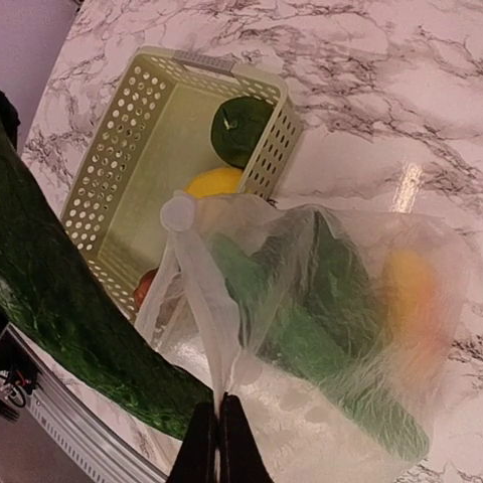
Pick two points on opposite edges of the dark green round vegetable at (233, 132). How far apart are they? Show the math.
True span ≈ 6.9 cm
Edges: (221, 158), (252, 95)
Apparent span = √((252 − 221)² + (158 − 95)²) = 70 px
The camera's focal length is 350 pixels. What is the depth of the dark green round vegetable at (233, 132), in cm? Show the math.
Depth = focal length × true span ÷ apparent span = 350 × 6.9 ÷ 70 = 34.5 cm
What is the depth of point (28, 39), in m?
0.611
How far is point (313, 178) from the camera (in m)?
0.336
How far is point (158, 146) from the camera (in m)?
0.436
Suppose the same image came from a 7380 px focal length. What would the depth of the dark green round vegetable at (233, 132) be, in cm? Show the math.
Depth = focal length × true span ÷ apparent span = 7380 × 6.9 ÷ 70 = 727.5 cm
